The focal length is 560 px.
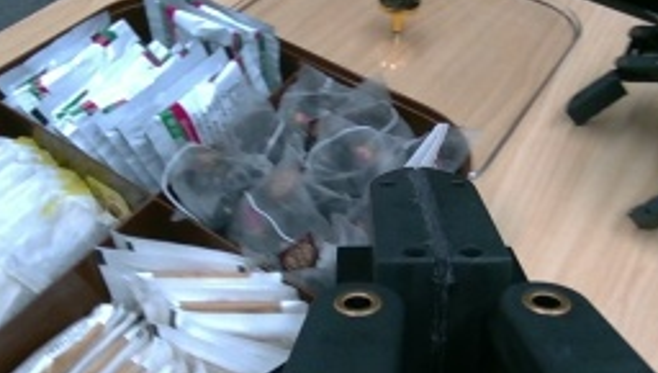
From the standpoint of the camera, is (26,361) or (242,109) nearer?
(26,361)

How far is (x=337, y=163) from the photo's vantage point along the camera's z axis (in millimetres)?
285

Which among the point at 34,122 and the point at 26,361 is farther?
the point at 34,122

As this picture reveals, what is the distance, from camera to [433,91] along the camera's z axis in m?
0.413

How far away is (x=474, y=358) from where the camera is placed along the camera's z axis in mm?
87

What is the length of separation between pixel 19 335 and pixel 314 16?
0.328 m

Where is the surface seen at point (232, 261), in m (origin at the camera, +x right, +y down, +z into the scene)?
(-0.043, 0.034, 0.255)

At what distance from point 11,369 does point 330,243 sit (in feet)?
0.491

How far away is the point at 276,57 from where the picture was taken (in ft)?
1.098

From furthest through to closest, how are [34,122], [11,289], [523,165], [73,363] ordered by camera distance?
1. [523,165]
2. [34,122]
3. [11,289]
4. [73,363]

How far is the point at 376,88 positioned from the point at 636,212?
0.561 feet

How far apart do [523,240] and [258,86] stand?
18.3cm

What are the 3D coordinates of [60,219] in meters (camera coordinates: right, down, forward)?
(-0.138, 0.018, 0.299)

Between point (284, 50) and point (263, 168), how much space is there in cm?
9.9

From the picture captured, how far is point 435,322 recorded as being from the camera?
0.283 feet

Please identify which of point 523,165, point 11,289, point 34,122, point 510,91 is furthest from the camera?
point 510,91

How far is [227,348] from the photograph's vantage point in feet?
0.758

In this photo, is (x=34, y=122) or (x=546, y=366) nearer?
(x=546, y=366)

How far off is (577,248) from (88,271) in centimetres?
26.7

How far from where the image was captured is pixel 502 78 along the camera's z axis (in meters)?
0.423

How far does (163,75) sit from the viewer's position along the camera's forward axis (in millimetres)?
319

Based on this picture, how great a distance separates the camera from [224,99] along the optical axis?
316 mm

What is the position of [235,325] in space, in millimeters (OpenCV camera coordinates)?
(-40, 59, 237)
